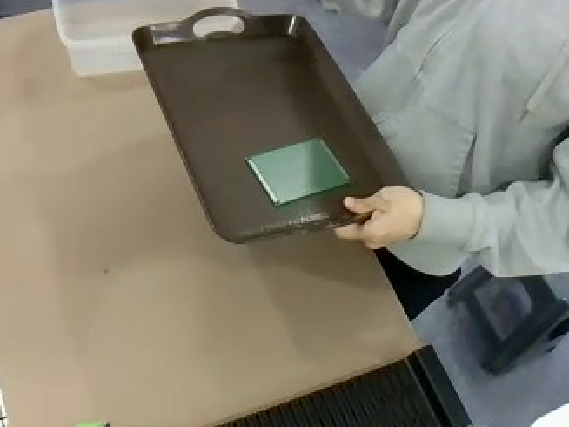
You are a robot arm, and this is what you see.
Note to self: check how much farther the surface at <258, 9> is from the camera than the surface at <77, 110>. Answer: Around 158.7 centimeters
What distance separates the surface at <218, 401> from the camera? Answer: Around 80.1 centimeters
Find the real distance, not the image one, between the surface at <213, 89> and the surface at <281, 185>. Answer: Around 18.3 centimeters
Is the surface at <362, 37> less than 500 centimeters from the camera? Answer: Yes
Camera-to-surface at <281, 185> range? Answer: Around 78.5 centimeters
If you stretched a string from the surface at <218, 201> straight to the surface at <77, 110>, how long would it be? Answer: Around 44.0 centimeters
How far away does the surface at <218, 201> sit from the point where this was shot? Answer: Around 74.1 centimeters
Distance of the surface at <218, 401> relative to the surface at <258, 9>? Answer: Around 215.0 centimeters
